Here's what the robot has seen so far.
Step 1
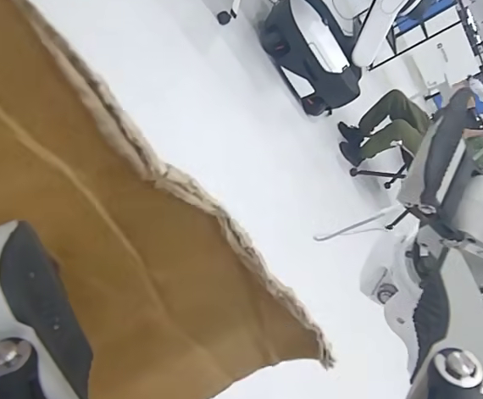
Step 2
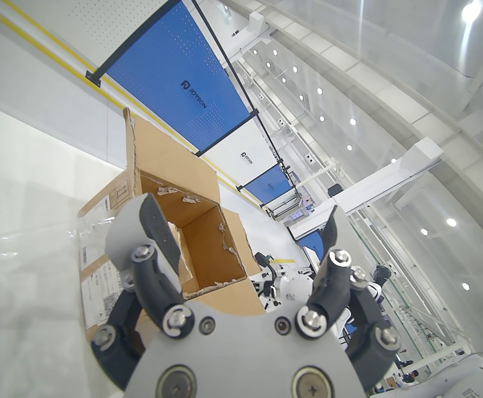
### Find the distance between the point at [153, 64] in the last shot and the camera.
1.67 m

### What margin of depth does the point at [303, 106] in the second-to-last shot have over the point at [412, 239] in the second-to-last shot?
2.28 m

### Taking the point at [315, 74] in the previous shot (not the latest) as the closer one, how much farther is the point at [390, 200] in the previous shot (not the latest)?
1.02 m

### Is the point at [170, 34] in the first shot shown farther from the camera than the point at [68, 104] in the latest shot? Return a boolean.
True

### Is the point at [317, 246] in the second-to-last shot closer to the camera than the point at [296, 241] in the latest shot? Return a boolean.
True

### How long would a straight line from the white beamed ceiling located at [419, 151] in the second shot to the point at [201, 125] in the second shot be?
6.90 m

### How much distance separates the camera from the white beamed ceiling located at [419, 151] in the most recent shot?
5.47 m

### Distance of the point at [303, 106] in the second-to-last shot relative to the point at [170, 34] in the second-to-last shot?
1.07 m

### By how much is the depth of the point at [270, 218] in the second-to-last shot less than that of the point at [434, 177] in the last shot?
4.32 m

